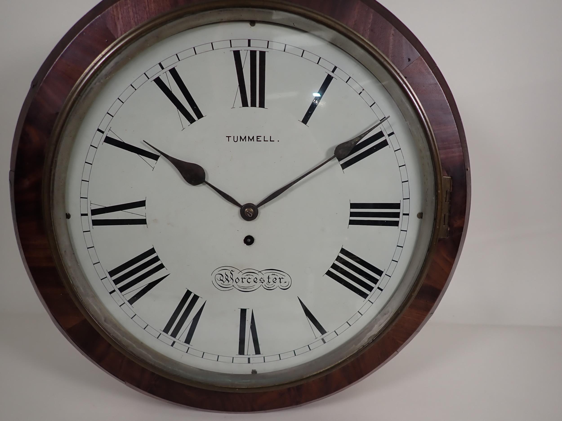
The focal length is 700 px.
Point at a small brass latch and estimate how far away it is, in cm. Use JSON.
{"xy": [445, 207], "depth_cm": 58.3}
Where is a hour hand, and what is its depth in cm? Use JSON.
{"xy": [193, 174], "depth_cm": 58.7}
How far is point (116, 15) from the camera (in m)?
0.561
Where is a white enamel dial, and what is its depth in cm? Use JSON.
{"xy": [248, 159], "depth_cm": 59.4}
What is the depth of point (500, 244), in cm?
78.6
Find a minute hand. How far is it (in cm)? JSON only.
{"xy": [337, 154], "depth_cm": 58.9}
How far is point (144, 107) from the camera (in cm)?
58.3
